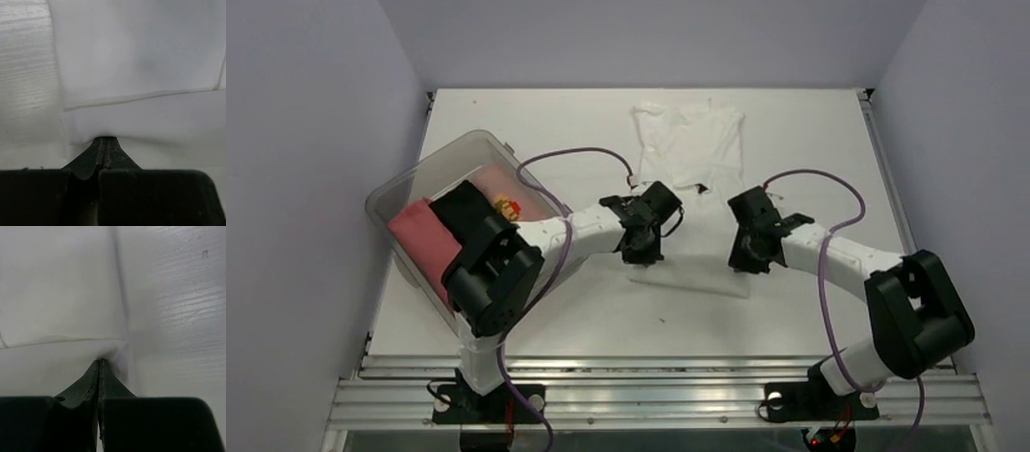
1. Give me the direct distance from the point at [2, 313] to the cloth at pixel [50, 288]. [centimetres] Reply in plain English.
The estimated distance from the cloth at pixel [50, 288] to the point at [2, 313] is 5.1 centimeters.
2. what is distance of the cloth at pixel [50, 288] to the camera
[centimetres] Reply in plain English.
The photo places the cloth at pixel [50, 288] at a depth of 13.9 centimeters.
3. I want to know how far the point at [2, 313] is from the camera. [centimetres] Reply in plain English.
The camera depth at the point at [2, 313] is 15.4 centimeters.
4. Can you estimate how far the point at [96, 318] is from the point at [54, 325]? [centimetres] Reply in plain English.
The vector from the point at [54, 325] to the point at [96, 318] has a length of 3.6 centimeters.
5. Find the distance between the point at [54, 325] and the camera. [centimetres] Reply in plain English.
Along the camera's viewing axis, the point at [54, 325] is 15.3 centimeters out.
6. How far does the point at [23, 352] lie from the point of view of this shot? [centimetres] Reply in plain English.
The camera depth at the point at [23, 352] is 16.9 centimeters.
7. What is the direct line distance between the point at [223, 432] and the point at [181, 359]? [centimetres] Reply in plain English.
The actual distance between the point at [223, 432] and the point at [181, 359] is close to 10.0 centimeters.
